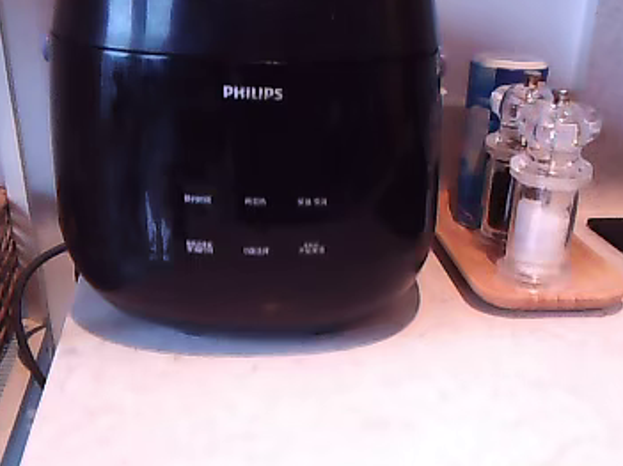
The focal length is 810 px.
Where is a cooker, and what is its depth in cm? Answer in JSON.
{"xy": [244, 133], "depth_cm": 41.3}
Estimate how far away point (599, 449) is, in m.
0.420
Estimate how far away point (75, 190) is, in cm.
45.8
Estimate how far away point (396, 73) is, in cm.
42.6
